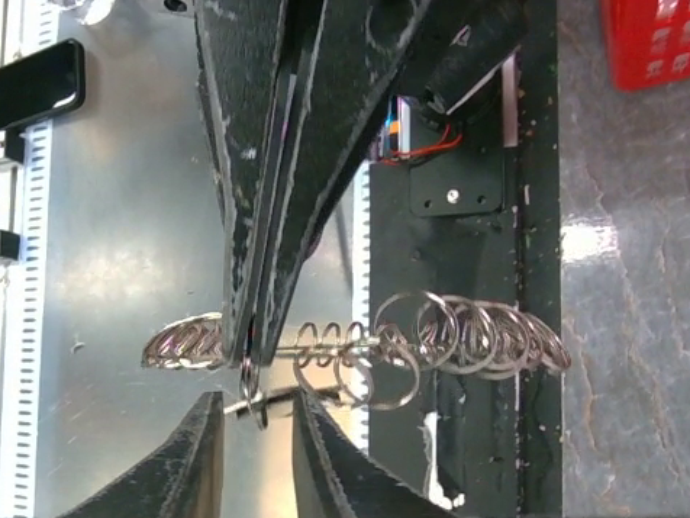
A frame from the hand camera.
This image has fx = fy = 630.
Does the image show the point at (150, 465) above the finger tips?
no
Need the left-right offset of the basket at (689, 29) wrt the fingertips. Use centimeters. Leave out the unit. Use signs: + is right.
+24.6
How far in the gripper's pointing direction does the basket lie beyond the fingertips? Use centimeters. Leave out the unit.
27.4
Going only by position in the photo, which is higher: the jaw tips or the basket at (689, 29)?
the basket at (689, 29)
